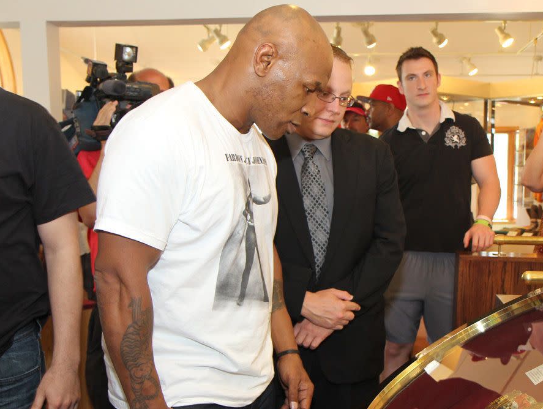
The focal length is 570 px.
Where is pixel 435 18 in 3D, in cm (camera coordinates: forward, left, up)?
(316, -90, 102)

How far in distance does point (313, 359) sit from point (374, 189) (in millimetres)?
623

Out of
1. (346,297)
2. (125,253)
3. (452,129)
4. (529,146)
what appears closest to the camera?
(125,253)

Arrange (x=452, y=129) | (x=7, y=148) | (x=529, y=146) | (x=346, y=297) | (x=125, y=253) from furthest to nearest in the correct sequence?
(x=529, y=146) → (x=452, y=129) → (x=346, y=297) → (x=7, y=148) → (x=125, y=253)

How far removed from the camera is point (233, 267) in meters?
1.18

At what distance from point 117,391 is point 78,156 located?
1376 mm

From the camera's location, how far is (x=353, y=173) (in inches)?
77.4

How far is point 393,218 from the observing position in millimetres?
2024

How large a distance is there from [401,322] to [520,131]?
9266 mm

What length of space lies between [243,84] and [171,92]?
0.50ft

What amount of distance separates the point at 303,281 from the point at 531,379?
991 millimetres

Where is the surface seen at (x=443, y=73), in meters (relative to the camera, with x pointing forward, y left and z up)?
(11.29, -3.38, 2.57)

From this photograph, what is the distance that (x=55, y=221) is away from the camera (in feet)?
4.72

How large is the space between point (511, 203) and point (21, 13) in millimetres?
9738

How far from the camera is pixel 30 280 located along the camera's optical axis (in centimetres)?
141

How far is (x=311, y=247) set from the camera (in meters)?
1.93

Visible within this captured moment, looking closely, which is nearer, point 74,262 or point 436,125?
point 74,262

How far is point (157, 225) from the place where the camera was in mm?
1051

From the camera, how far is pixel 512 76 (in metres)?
11.2

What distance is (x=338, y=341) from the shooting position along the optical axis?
1.98 metres

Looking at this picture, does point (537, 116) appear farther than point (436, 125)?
Yes

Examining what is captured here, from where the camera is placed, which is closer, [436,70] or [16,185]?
[16,185]

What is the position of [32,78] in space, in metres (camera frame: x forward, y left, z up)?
(3.33, 1.38, 0.73)
